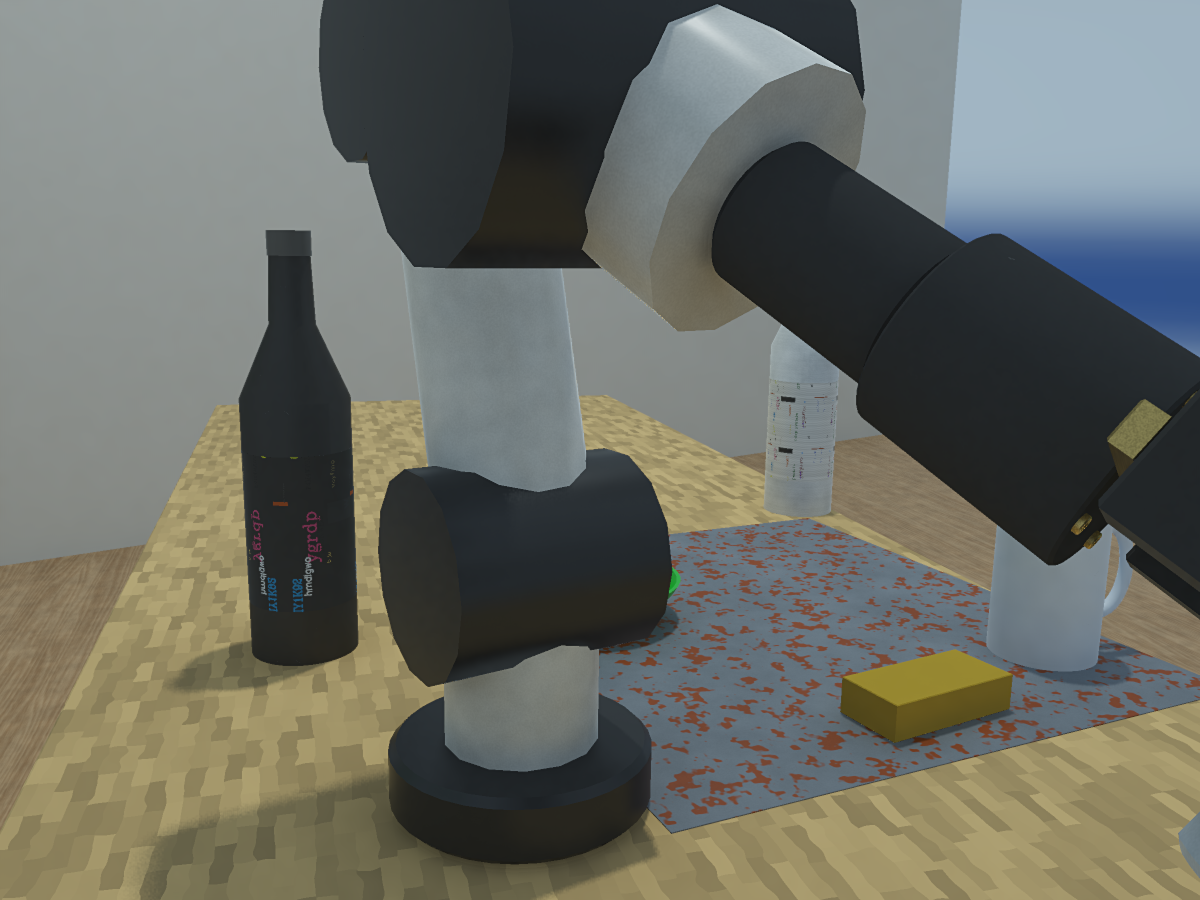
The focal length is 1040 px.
Between the block at pixel [925, 694] and the bottle at pixel [800, 429], the one more in the foreground is the block.
The camera is separated from the mug at pixel [1053, 603] by 73.5 cm.
Between pixel [920, 762] and pixel [1165, 370], the one that lies farther from the camera is pixel [920, 762].
Comparing pixel [415, 662] and pixel [232, 508], the smaller distance from the camera belongs to pixel [415, 662].
Measured from the camera, pixel [7, 700] sits behind pixel [973, 311] by 209.6 cm.
